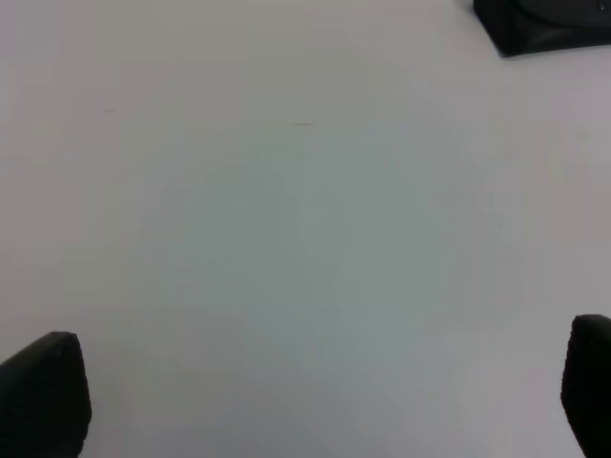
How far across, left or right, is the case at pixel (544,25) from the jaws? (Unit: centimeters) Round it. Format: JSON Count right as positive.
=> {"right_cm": 19}
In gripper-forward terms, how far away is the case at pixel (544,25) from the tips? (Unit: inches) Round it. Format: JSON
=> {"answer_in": 15}
